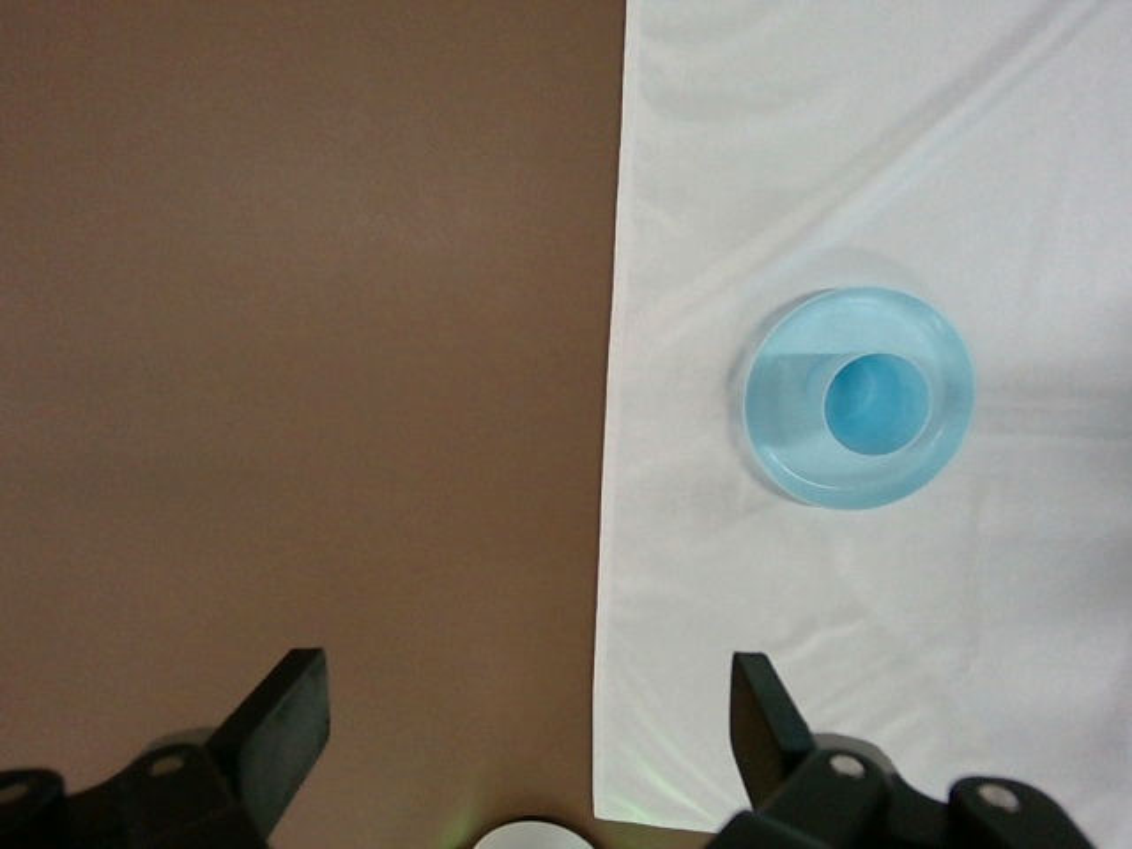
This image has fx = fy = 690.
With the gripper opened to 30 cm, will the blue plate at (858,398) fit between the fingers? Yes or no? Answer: yes
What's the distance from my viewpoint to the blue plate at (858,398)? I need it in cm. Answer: About 54.5 cm from the camera.
